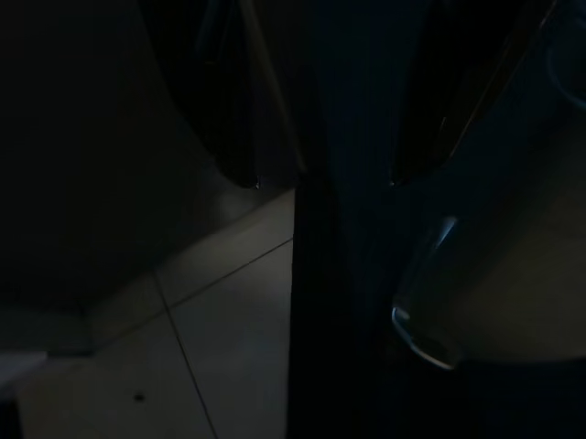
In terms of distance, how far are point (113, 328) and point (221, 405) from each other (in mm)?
292

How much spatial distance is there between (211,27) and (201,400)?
2.308 feet

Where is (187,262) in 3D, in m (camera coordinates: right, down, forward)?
(-0.219, 0.076, 0.751)

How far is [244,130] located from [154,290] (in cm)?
73.7

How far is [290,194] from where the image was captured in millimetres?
741

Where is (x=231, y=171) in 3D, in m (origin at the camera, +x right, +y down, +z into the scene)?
(-0.018, -0.015, 0.104)

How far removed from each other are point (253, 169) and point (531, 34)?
0.070 metres

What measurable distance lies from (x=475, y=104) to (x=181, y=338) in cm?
72.5

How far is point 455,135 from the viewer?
3.14 inches

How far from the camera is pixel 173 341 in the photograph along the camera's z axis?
708mm

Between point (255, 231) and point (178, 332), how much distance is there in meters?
0.249

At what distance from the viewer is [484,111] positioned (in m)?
0.074

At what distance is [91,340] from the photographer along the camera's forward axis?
0.760 m

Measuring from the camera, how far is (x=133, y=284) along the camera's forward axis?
77.0 cm

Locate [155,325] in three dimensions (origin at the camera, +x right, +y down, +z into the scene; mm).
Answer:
(-279, 201, 730)

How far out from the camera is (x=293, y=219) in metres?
0.728

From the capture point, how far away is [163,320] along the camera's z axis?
2.389ft

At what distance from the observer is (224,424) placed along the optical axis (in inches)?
24.85
